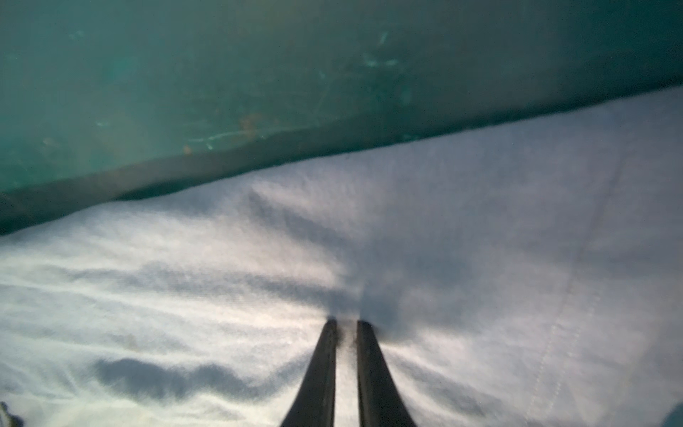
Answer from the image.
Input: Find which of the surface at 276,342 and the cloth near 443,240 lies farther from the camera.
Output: The surface at 276,342 sits farther back.
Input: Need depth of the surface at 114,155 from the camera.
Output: Approximately 8.1 cm.
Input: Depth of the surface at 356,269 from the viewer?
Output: Somewhere near 7.9 cm.
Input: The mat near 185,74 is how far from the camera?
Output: 6.7 cm, roughly.
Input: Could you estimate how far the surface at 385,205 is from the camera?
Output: Estimated at 7.0 cm.
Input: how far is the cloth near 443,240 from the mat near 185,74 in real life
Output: The distance is about 8.7 cm.
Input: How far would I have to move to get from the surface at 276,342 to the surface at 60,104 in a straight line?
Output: 10.8 cm
